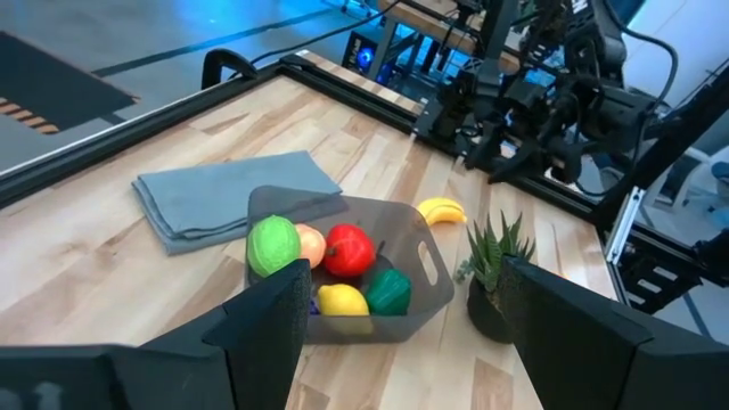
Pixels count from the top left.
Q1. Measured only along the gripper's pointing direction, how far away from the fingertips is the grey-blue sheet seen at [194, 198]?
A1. ~30.5 cm

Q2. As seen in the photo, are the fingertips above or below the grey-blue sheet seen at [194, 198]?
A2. below

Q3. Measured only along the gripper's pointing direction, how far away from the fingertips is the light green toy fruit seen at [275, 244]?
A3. ~20.1 cm

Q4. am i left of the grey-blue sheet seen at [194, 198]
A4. no

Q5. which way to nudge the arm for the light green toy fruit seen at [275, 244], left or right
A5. left

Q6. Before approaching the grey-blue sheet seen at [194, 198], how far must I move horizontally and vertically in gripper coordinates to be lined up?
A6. left 21.2 cm / down 7.8 cm

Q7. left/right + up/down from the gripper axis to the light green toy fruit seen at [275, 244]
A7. left 9.4 cm / down 8.6 cm

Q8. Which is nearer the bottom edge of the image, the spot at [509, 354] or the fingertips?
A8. the spot at [509, 354]

